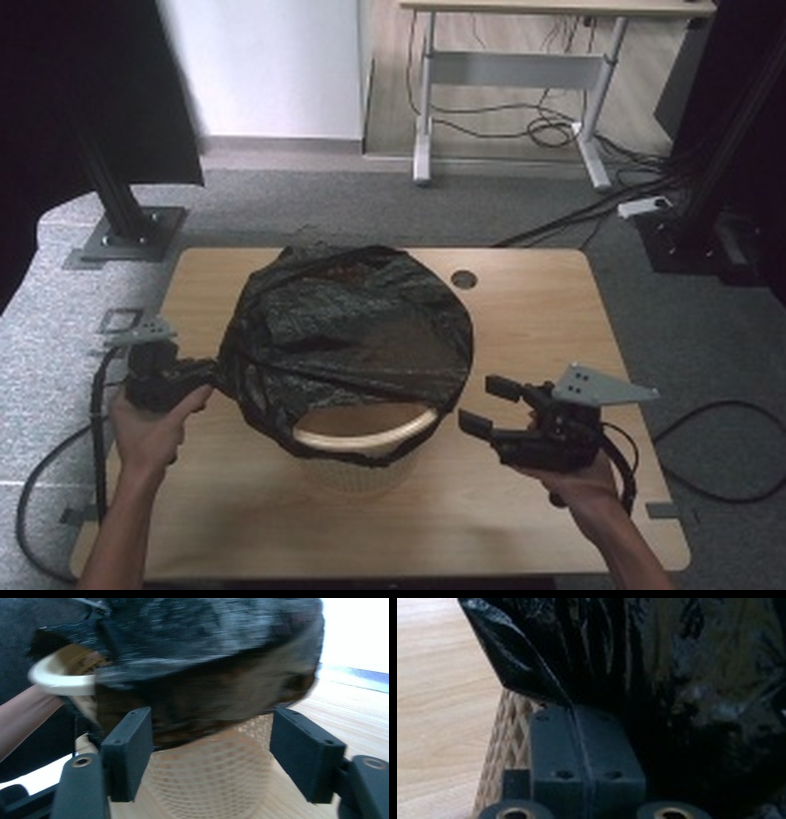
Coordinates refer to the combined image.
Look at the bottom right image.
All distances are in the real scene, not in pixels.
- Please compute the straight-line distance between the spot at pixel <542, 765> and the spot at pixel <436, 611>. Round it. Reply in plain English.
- Roughly 41 centimeters in a straight line.
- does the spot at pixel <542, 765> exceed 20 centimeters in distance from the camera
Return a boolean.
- false
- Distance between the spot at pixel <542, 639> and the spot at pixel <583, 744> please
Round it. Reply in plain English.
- Estimated: 4 centimeters.
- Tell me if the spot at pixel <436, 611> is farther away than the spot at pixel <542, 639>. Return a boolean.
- true
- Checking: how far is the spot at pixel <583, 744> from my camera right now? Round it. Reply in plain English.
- Approximately 10 centimeters.
